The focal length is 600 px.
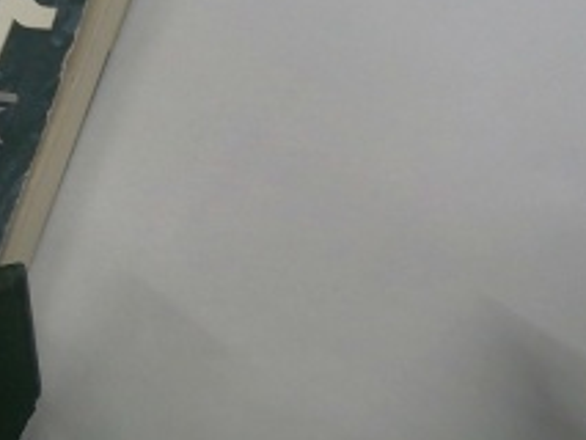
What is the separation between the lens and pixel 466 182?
0.396ft

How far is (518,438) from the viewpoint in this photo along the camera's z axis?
0.10 m

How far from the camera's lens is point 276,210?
114mm

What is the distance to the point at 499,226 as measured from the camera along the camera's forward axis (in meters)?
0.12

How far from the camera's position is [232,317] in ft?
0.34

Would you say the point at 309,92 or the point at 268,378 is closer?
the point at 268,378

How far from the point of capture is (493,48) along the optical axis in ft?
0.44

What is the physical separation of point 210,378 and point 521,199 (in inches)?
2.74

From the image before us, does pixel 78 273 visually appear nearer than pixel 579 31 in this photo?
Yes

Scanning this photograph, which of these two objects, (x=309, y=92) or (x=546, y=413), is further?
(x=309, y=92)

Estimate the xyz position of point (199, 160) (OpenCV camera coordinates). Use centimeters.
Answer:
(-1.8, -1.1, 11.7)

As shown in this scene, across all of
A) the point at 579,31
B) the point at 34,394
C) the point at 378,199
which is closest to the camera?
the point at 34,394

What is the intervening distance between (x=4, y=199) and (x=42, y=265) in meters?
0.01

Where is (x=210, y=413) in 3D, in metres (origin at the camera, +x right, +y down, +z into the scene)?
(-0.014, 0.033, 0.099)

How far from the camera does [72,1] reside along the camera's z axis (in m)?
0.12

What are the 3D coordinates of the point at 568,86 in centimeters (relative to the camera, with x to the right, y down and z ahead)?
(5.9, -2.9, 13.3)

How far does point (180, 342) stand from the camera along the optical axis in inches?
4.04

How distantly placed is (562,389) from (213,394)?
6.1 centimetres

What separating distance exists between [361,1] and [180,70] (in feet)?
0.14

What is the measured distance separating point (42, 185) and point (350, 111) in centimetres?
6.2

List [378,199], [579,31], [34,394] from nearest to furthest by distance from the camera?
1. [34,394]
2. [378,199]
3. [579,31]

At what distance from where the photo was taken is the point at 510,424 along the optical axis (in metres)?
0.10

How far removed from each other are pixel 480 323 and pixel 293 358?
0.04m
